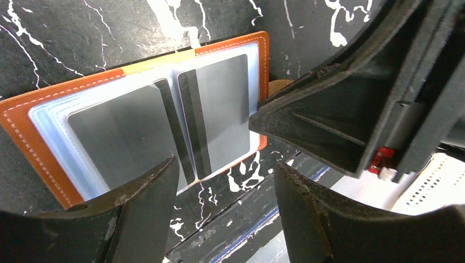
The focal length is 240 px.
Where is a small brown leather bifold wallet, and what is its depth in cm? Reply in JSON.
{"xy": [96, 127], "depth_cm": 13.3}
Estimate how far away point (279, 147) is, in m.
0.245
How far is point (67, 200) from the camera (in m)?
0.142
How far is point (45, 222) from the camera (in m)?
0.044
